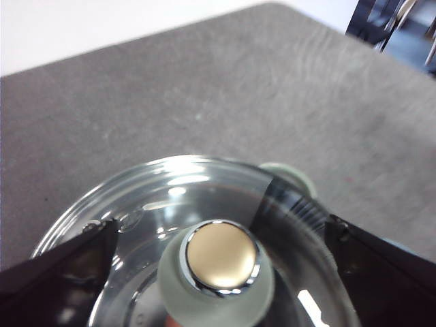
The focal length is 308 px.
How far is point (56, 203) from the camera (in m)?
0.399
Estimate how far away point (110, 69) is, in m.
0.601
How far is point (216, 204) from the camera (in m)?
0.285
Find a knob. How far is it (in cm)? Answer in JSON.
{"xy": [219, 255], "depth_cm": 17.4}
